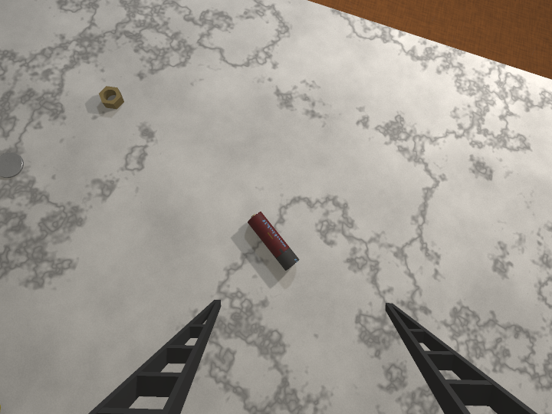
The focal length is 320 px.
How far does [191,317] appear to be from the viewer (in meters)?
0.248

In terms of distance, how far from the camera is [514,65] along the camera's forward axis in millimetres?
1121

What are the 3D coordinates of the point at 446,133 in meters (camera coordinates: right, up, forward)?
(0.163, 0.071, 0.310)

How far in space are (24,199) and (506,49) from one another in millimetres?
1444

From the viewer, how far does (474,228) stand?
0.289m

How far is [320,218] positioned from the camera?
0.909 feet

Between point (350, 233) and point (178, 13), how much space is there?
264 millimetres

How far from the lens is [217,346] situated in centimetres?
24.5

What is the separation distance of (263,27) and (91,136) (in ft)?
0.621

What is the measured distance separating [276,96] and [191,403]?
0.262 meters

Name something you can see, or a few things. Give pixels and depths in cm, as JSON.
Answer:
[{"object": "coin", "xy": [11, 165], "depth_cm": 26.0}, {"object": "nut", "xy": [109, 93], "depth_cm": 28.0}, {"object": "battery", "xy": [273, 241], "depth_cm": 25.4}]

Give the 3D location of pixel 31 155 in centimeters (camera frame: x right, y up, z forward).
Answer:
(-20.1, 4.2, 26.5)

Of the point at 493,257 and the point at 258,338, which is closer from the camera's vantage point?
the point at 258,338

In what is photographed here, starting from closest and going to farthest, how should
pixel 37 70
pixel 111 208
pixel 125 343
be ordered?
1. pixel 125 343
2. pixel 111 208
3. pixel 37 70

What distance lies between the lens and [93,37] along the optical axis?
29.6 centimetres

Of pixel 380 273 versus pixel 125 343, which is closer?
pixel 125 343

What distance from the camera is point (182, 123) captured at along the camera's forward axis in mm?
285

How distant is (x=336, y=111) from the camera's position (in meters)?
0.303
